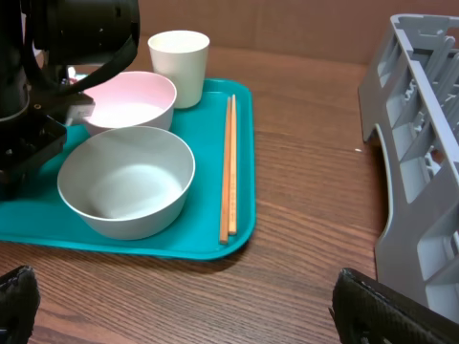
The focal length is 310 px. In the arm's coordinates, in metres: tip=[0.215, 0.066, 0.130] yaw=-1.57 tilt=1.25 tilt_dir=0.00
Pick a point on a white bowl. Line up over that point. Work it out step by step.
White bowl: at (128, 182)
Going straight down, the gripper lands: below the picture
Offset right in the picture ≈ -0.059 m
Offset up in the picture ≈ 0.181 m
Picture right, in the arm's axes = (cos(yaw), sin(yaw)) = (cos(-1.57), sin(-1.57)) = (0.001, -1.000)
Picture up, in the arm's axes = (-sin(yaw), cos(yaw)) = (1.000, 0.001)
Move = offset right * picture right + offset up * picture up = -0.059 * (0.001, -1.000) + 0.181 * (1.000, 0.001) = (0.181, 0.059) m
Goal = tip + move = (0.215, 0.066) + (0.181, 0.059) = (0.396, 0.125) m
Distance to move = sqrt(0.181^2 + 0.059^2) = 0.190 m
Lined up already (within 0.02 m)? 0.190 >= 0.02, so no
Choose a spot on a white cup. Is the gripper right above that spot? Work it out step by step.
White cup: at (179, 65)
Going straight down, the gripper lands: below the picture
Offset right in the picture ≈ -0.008 m
Offset up in the picture ≈ 0.320 m
Picture right, in the arm's axes = (cos(yaw), sin(yaw)) = (cos(-1.57), sin(-1.57)) = (0.001, -1.000)
Picture up, in the arm's axes = (-sin(yaw), cos(yaw)) = (1.000, 0.001)
Move = offset right * picture right + offset up * picture up = -0.008 * (0.001, -1.000) + 0.320 * (1.000, 0.001) = (0.320, 0.008) m
Goal = tip + move = (0.215, 0.066) + (0.320, 0.008) = (0.535, 0.074) m
Distance to move = sqrt(0.320^2 + 0.008^2) = 0.320 m
Lined up (within 0.02 m)? 0.320 >= 0.02, so no
